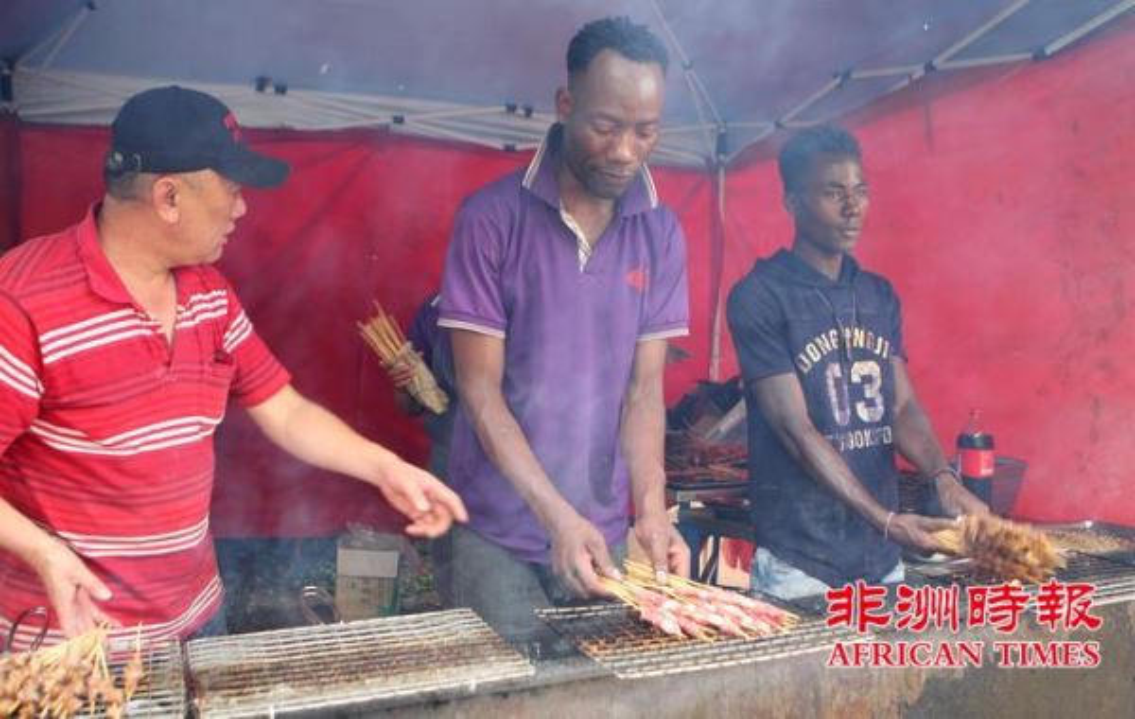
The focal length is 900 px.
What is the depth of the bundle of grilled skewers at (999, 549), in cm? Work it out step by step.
Edge pixels: (932, 531), (1064, 565)
Actual size ≈ 37.2 cm
Apparent size = sqrt((1064 - 932)^2 + (565 - 531)^2) = 136 px
Depth = focal length * actual size / apparent size = 900 * 37.2 / 136 = 246.2 cm
